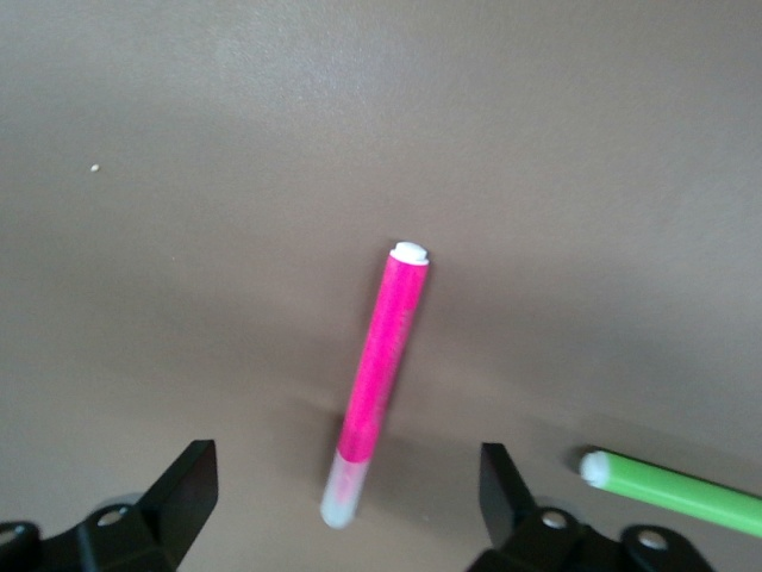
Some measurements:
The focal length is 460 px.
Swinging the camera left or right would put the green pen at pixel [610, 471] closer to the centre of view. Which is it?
right

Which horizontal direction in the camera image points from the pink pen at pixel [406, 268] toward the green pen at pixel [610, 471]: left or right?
right

